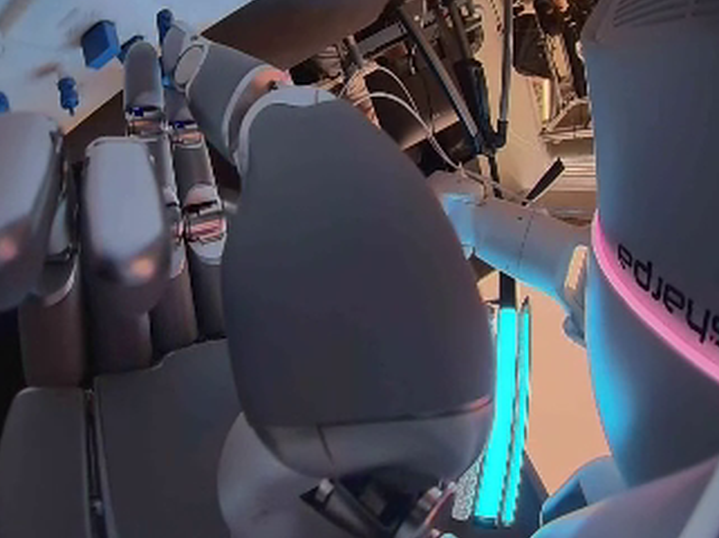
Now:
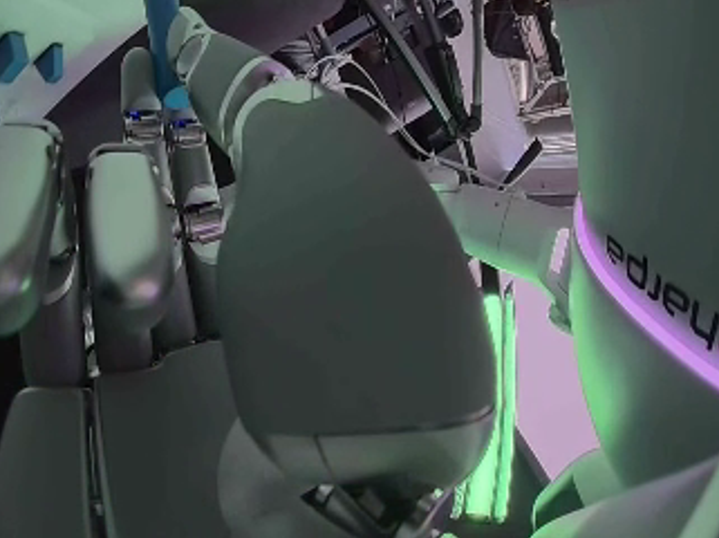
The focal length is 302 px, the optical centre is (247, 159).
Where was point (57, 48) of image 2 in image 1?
[139, 41]
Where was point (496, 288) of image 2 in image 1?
[513, 300]
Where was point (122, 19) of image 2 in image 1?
[197, 19]
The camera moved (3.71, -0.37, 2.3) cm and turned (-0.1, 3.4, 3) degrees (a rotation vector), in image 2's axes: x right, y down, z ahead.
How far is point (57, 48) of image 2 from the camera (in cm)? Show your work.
Same point in image 1: (139, 41)
Lens distortion: too large to triangulate
Depth by eye ≈ 18.0 cm
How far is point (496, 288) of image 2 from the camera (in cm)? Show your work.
Same point in image 1: (513, 300)
Lens distortion: too large to triangulate
Depth by eye ≈ 49.9 cm
